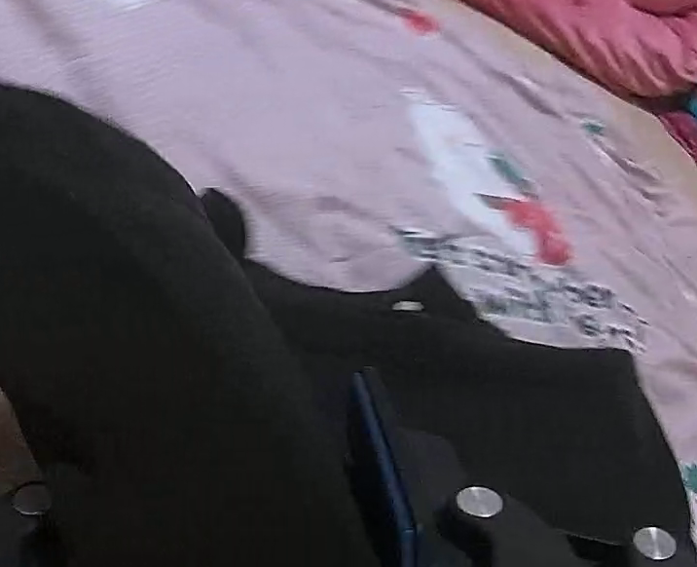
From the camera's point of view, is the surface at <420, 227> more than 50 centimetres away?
no
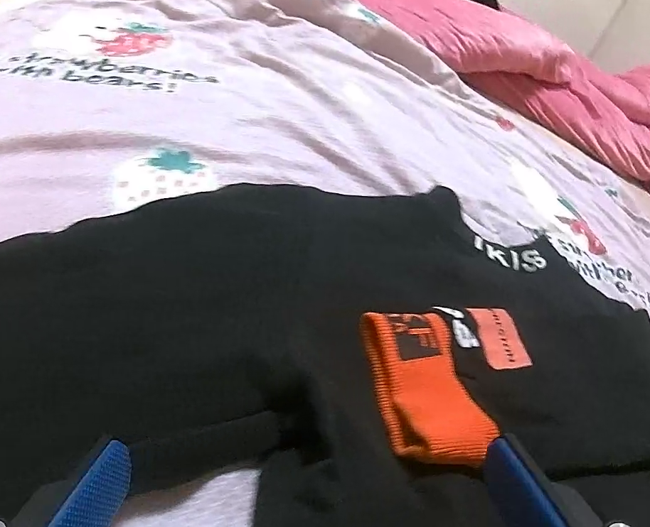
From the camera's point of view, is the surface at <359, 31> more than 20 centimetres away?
yes
